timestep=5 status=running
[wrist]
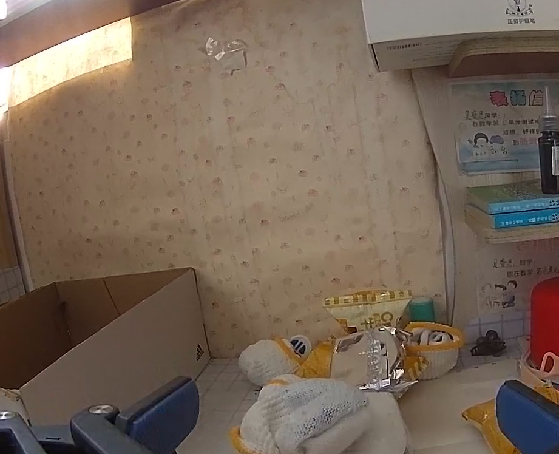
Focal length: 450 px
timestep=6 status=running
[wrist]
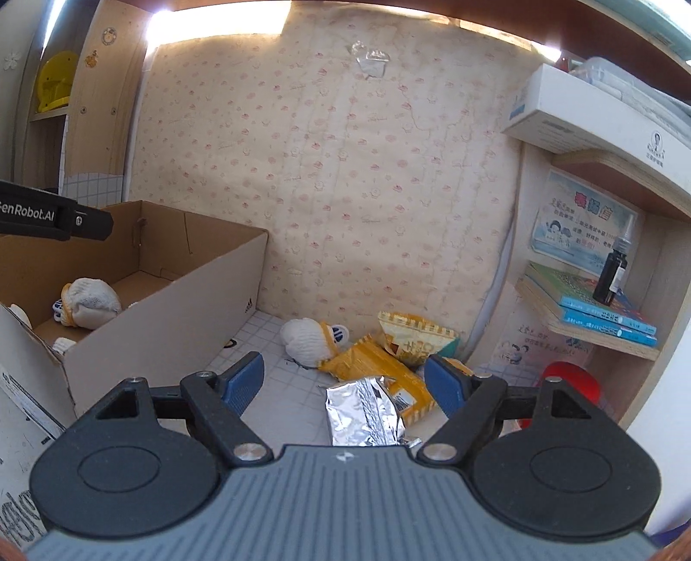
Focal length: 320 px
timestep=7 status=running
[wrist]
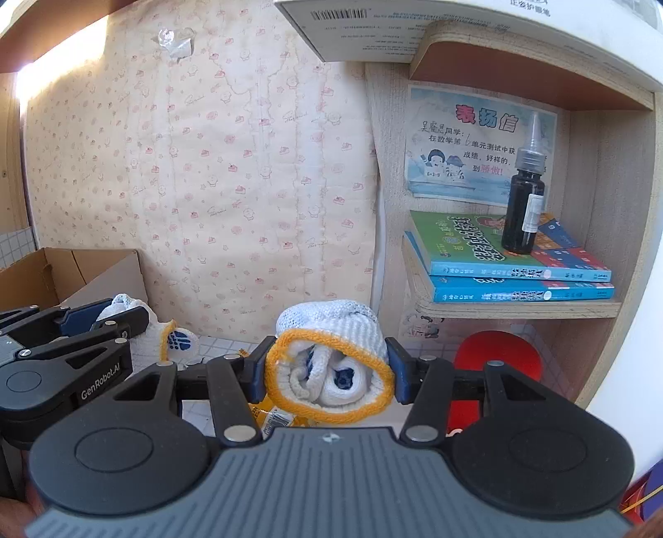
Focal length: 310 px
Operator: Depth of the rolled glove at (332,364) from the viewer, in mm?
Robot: 114
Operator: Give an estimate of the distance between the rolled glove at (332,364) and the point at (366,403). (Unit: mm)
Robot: 20
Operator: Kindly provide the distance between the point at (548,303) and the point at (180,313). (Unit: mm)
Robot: 395
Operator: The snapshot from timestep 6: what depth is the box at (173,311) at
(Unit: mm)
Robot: 221
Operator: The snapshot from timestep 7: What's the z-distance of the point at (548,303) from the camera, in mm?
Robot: 153
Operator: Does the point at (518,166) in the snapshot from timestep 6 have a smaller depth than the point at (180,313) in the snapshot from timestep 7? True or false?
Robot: true
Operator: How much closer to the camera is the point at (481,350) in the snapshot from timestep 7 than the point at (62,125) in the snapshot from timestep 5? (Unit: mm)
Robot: 339
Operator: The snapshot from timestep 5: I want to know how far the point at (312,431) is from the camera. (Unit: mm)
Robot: 235
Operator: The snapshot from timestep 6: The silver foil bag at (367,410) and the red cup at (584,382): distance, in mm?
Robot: 229
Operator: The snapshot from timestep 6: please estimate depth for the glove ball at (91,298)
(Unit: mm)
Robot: 262
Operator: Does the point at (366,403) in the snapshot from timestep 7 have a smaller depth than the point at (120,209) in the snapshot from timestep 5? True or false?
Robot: true
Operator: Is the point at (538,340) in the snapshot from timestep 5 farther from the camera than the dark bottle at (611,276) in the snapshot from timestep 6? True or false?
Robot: true
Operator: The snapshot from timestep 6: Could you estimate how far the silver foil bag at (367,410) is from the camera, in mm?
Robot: 248
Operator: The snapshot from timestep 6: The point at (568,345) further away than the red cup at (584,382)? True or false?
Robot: true
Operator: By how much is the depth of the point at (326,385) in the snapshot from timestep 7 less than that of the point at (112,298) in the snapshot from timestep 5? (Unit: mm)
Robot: 438
